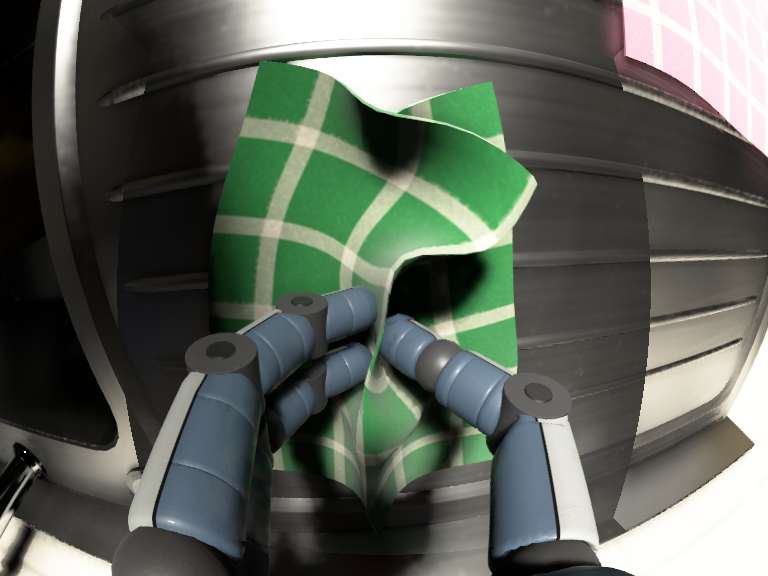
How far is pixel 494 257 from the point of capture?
0.458 feet

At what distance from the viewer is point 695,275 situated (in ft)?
0.529

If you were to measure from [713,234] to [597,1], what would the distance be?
16.6 cm

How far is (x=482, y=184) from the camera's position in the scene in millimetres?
96

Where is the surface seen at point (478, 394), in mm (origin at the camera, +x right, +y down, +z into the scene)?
(26, 29, 87)

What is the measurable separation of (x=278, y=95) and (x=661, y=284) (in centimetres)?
22.6

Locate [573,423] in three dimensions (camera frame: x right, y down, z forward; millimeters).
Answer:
(130, 93, 196)

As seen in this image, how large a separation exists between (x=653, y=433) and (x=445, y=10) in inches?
13.66

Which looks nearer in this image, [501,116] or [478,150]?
[478,150]

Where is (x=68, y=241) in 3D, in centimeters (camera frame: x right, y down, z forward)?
(-15.4, -2.3, 11.4)

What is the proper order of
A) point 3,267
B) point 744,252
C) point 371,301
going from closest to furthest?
point 371,301
point 744,252
point 3,267

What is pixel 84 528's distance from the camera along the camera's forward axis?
0.162 m

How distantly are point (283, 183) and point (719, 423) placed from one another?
1.616 feet

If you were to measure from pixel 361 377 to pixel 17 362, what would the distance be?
47.1 centimetres

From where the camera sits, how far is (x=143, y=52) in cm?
9.3

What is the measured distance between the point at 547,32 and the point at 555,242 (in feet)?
0.319

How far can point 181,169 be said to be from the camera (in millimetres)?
116

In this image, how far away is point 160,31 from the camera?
91 millimetres

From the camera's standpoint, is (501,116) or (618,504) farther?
(618,504)

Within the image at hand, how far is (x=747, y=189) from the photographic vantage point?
0.459 ft

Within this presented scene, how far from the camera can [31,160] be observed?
0.710 feet

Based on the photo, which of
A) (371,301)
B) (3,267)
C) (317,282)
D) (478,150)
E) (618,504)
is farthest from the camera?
(3,267)

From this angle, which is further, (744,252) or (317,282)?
(744,252)
